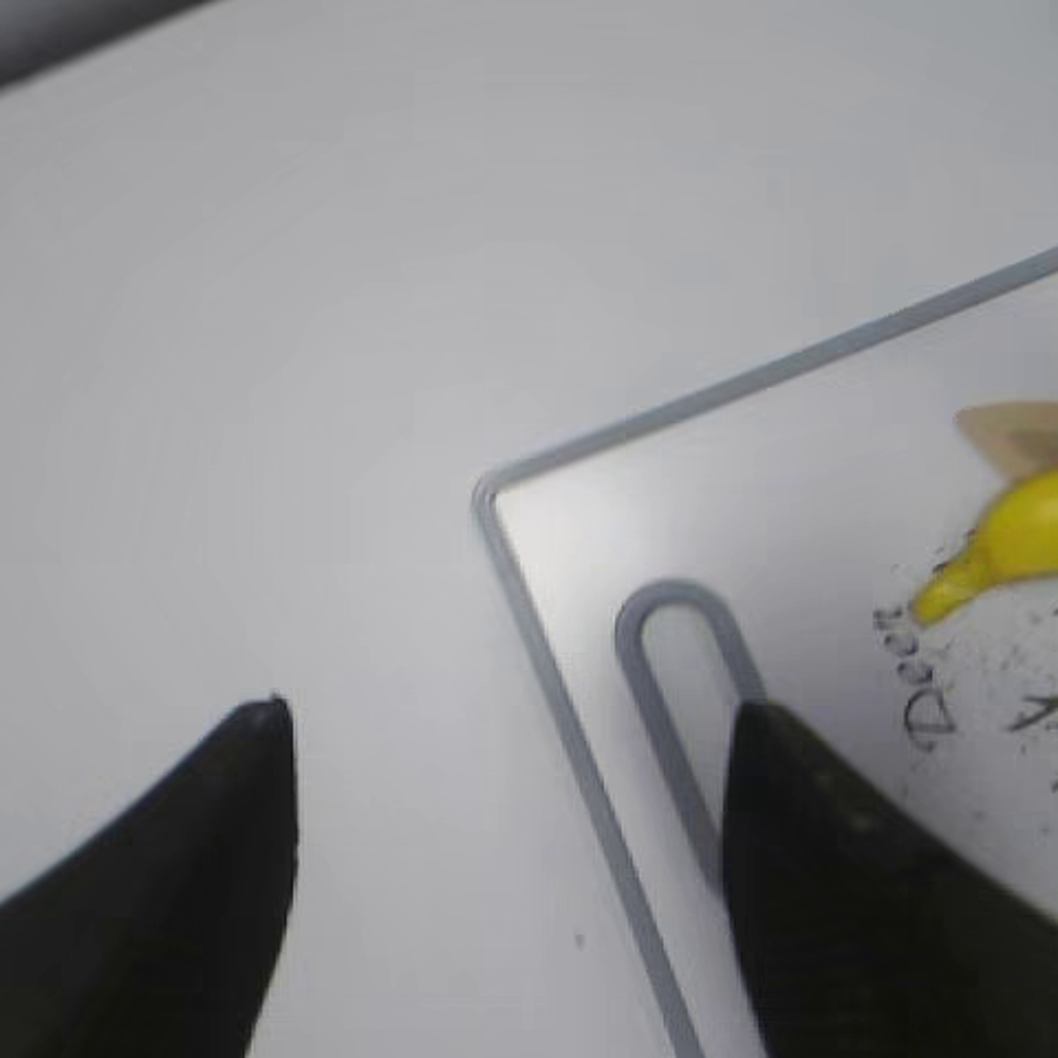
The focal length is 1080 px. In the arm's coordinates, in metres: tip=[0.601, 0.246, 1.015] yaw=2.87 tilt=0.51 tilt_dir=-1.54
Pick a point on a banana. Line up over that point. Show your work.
Banana: pixel (1056, 532)
Where the gripper would land: (617, 687)
Gap right in the picture ≈ 0.128 m
Gap up in the picture ≈ 0.049 m
Picture right, in the arm's axes = (cos(yaw), sin(yaw)) = (cos(2.87), sin(2.87)) = (-0.963, 0.268)
Picture up, in the arm's axes = (-sin(yaw), cos(yaw)) = (-0.268, -0.963)
Move = gap right × picture right + gap up × picture up = 0.128 × (-0.963, 0.268) + 0.049 × (-0.268, -0.963) = (-0.136, -0.013) m
New position = tip + move = (0.601, 0.246) + (-0.136, -0.013) = (0.465, 0.233) m
Length of the move = √((-0.136)² + (-0.013)²) = 0.137 m
Lined up before the move (within 0.02 m)? 0.137 ≥ 0.02, so no
